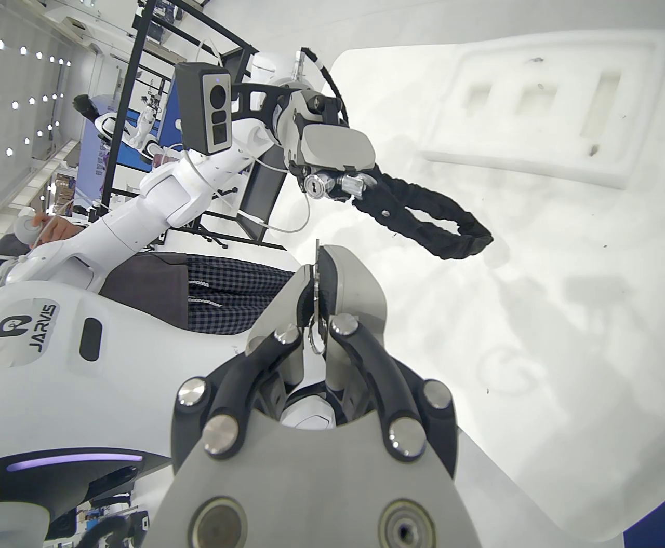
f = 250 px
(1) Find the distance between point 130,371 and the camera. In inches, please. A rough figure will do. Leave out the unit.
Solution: 12
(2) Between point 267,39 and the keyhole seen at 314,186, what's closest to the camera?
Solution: keyhole seen at 314,186
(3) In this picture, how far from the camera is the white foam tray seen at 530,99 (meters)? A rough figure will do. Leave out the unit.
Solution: 0.36
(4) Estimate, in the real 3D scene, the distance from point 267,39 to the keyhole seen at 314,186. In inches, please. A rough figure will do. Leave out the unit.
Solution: 132
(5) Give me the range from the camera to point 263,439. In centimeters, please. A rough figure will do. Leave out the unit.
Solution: 6
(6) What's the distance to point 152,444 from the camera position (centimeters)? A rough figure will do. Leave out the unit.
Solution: 30
